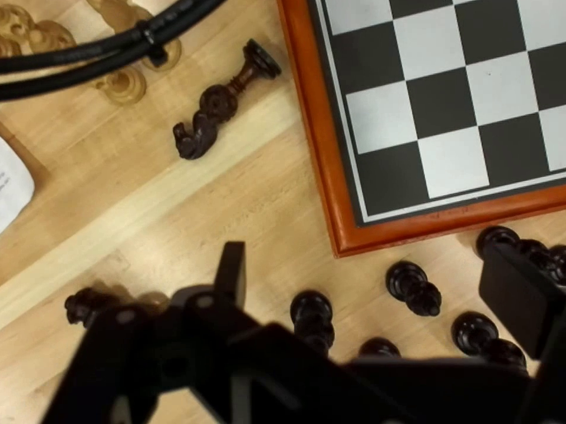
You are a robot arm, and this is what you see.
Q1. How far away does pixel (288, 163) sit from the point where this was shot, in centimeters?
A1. 30.9

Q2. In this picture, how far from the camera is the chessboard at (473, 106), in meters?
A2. 0.280

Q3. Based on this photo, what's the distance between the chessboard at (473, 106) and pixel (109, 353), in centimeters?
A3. 26.6

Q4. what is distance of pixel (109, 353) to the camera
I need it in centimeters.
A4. 9.3

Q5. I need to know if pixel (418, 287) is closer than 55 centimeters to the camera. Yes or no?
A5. Yes.

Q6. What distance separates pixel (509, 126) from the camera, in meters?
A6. 0.281

